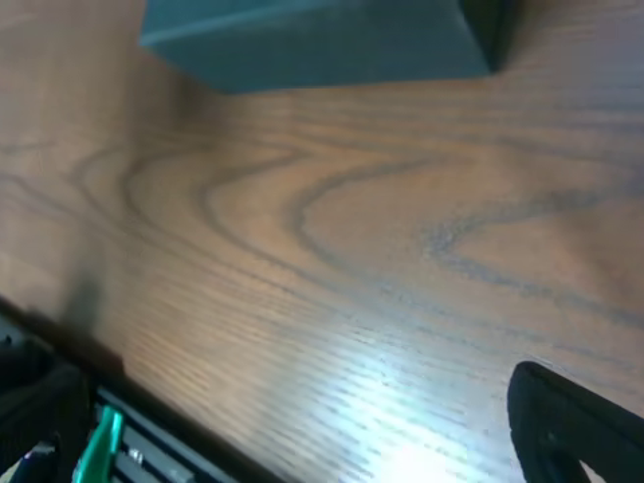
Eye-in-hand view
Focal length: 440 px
Q: Ranking pixel 326,250 and pixel 125,46 by distance from the camera, which comes out farther?
A: Farther: pixel 125,46
Q: Where along the depth axis is pixel 556,24, counting from the camera?
A: Roughly 0.218 m from the viewpoint.
Q: Please tell me the depth of pixel 114,279 as seen from the camera.
A: Roughly 0.383 m from the viewpoint.
Q: If I drew a straight line from pixel 125,46 to pixel 114,279, how long would it be?
A: Around 0.241 m.
Q: Camera distance of pixel 523,344?
A: 0.205 m, roughly.
Q: Which has the lower depth value, pixel 215,321 or pixel 352,352?
A: The closer one is pixel 352,352.
